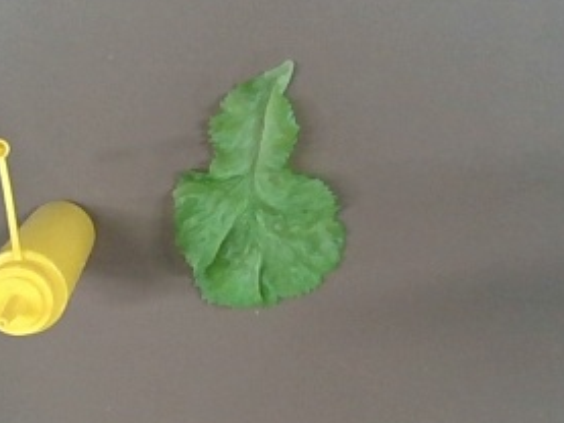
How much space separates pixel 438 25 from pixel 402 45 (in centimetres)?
2.7

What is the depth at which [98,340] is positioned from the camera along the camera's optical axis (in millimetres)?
562

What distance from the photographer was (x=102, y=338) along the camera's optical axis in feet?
1.844

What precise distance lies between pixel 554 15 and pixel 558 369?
25.5cm

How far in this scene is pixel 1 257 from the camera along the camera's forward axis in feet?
1.328

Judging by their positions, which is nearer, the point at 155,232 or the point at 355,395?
the point at 155,232

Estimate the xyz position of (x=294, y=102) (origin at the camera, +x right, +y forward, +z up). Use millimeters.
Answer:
(7, 539, 73)

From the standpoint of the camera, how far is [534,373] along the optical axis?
1.958ft

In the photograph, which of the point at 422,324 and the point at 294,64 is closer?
the point at 294,64

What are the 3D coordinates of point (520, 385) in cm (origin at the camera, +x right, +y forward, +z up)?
(17.7, 59.8, -13.1)

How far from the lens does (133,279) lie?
1.821 feet

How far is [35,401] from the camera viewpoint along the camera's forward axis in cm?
56.7

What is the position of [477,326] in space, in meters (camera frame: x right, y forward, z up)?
(0.142, 0.585, -0.085)

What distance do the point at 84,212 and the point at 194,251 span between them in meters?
0.081

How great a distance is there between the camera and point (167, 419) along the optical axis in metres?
0.580

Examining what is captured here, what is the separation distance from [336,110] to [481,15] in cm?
11.3

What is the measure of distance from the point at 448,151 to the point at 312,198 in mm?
104

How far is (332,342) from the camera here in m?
0.578

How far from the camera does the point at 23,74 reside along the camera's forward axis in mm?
518
